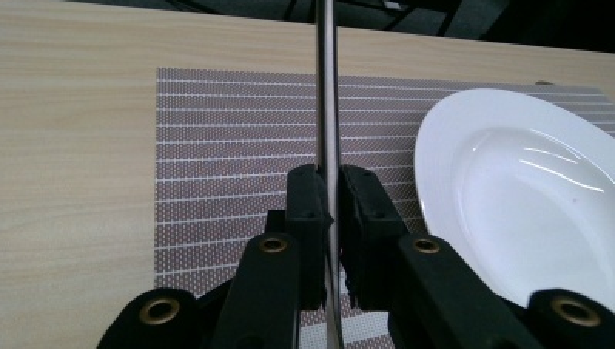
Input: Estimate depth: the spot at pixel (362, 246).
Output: Approximately 7.9 centimeters.
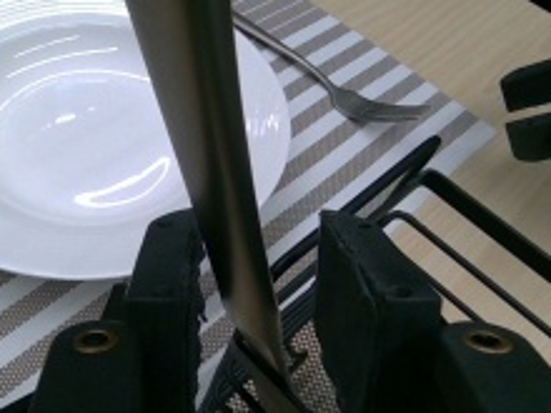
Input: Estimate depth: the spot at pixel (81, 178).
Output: Approximately 28.0 centimeters.
